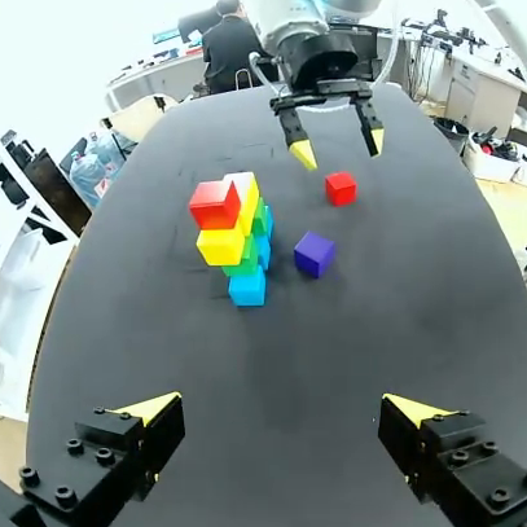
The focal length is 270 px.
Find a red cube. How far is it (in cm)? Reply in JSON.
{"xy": [214, 202], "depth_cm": 19.2}
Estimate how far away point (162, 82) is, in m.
2.196
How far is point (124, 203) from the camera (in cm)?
40.9
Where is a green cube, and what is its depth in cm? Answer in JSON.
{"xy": [246, 267], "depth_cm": 25.0}
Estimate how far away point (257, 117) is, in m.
0.493
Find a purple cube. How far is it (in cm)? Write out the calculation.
Position in the image: (315, 250)
Opposite edges: (304, 272), (321, 237)
Apparent span = √((321 - 304)² + (272 - 237)²) = 39 px
Real span ≈ 4.1 cm
Distance = focal length · real span / apparent span = 270 · 4.1 / 39 = 28.4 cm
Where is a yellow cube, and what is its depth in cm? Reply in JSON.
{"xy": [220, 246], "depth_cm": 21.2}
